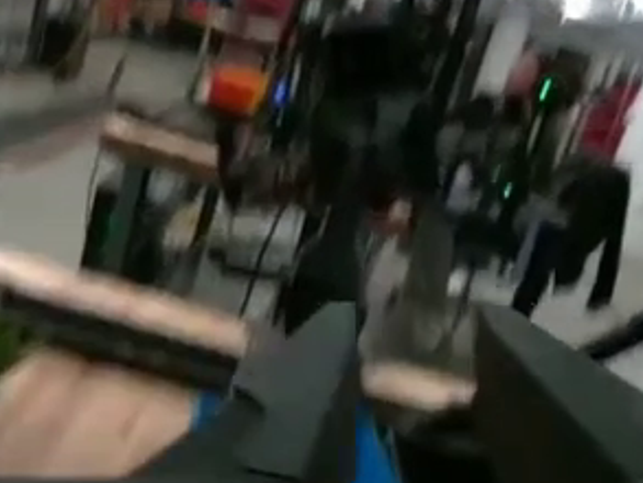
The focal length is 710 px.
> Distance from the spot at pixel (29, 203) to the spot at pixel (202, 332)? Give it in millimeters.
2759 millimeters
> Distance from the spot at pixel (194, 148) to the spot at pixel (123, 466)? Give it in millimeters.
1237 millimeters
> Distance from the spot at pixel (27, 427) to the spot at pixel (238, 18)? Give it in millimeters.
4624 millimeters
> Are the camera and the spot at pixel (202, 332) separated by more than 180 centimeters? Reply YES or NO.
NO
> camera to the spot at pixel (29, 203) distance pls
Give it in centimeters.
329.0 centimeters
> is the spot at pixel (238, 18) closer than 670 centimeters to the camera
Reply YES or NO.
YES
